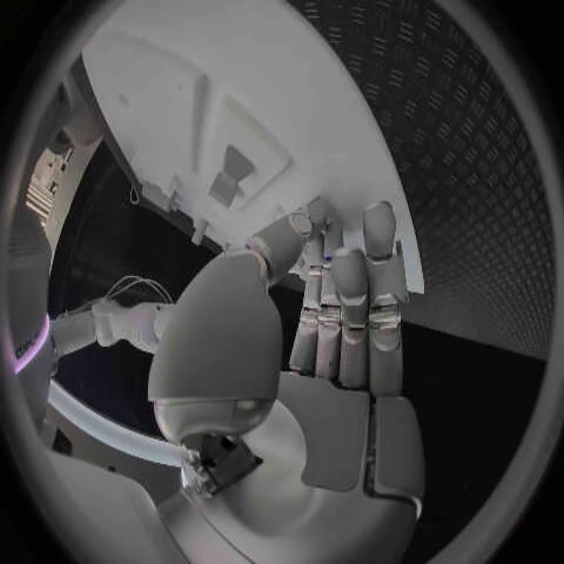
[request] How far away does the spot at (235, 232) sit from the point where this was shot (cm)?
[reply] The depth is 25.5 centimeters.
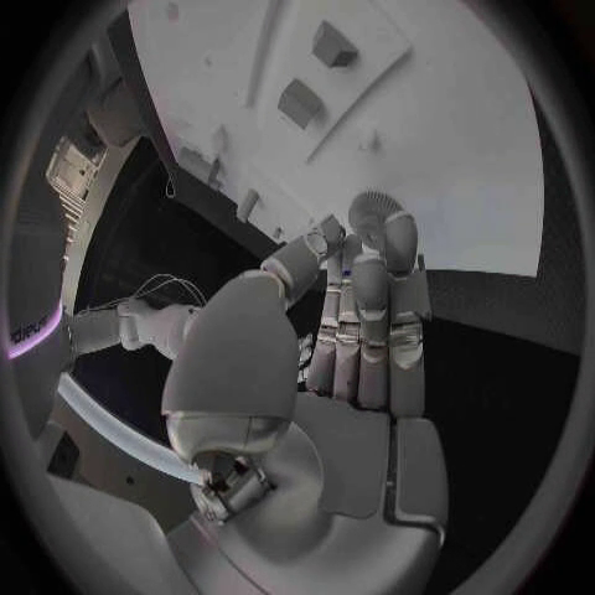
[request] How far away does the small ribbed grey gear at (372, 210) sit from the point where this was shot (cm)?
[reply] The depth is 13.3 centimeters.
